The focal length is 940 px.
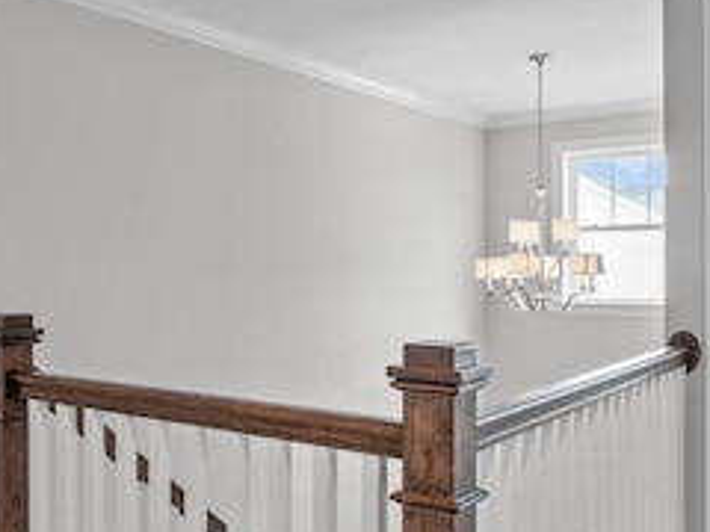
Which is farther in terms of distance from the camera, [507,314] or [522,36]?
[507,314]

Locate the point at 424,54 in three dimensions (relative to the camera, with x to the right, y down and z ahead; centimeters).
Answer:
(37, -121, 548)

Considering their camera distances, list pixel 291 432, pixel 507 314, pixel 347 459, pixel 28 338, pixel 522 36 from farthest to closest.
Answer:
1. pixel 507 314
2. pixel 522 36
3. pixel 347 459
4. pixel 28 338
5. pixel 291 432

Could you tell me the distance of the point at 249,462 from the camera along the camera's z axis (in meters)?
1.77

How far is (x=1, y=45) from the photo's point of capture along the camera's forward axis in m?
3.54

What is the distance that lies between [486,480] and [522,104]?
583cm

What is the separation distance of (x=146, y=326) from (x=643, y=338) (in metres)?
4.24

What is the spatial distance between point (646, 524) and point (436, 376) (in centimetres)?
140

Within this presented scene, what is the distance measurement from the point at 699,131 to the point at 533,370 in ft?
15.8

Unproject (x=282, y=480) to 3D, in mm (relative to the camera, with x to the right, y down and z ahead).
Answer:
(-139, 393, 1726)

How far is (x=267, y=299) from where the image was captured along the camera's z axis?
519 centimetres

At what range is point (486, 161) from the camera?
775 cm

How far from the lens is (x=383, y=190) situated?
6.30m

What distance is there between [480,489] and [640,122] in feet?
20.1

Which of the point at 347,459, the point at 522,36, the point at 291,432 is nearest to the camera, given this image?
the point at 291,432

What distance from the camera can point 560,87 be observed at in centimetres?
650

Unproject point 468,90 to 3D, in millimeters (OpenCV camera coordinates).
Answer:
(737, -1195, 6547)

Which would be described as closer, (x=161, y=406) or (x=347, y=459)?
(x=161, y=406)

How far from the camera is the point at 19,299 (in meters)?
3.58

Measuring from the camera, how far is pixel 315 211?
561cm

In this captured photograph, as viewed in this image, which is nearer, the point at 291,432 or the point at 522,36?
the point at 291,432

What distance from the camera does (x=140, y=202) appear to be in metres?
4.26

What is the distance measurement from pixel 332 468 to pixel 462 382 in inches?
12.9
